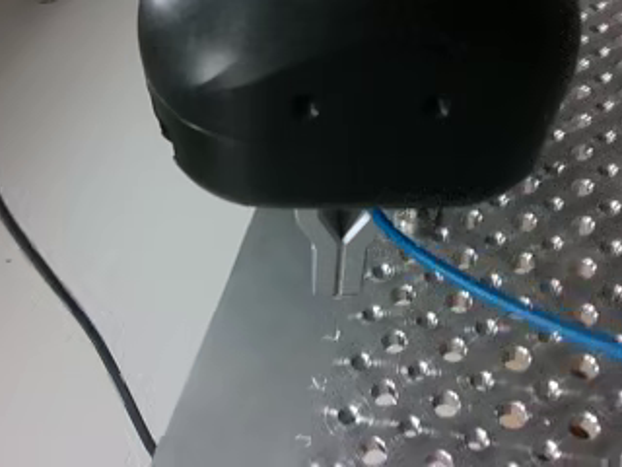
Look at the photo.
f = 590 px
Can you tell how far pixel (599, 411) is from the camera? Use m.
Depth: 0.181 m.
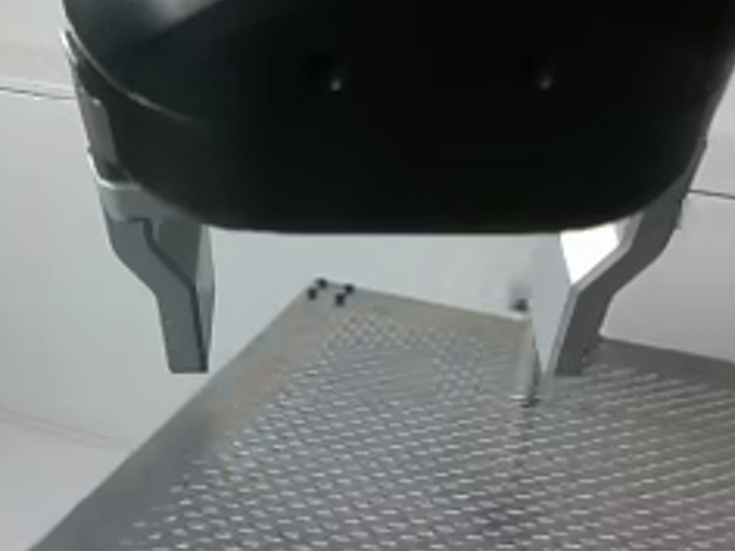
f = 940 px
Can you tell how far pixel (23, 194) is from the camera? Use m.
Depth: 1.658 m.
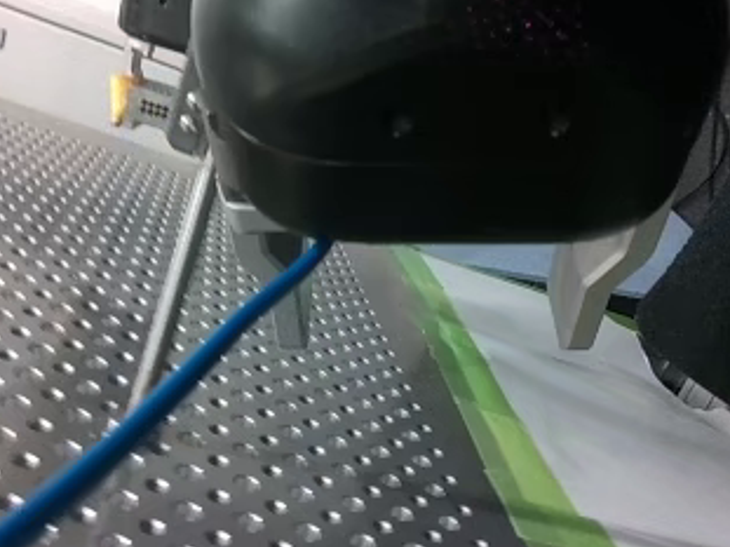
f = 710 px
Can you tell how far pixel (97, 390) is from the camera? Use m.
Depth: 0.273 m.
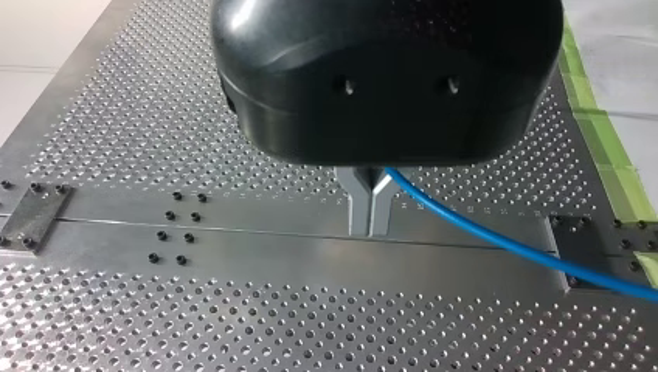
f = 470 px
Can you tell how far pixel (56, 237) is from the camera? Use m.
Depth: 0.532 m.
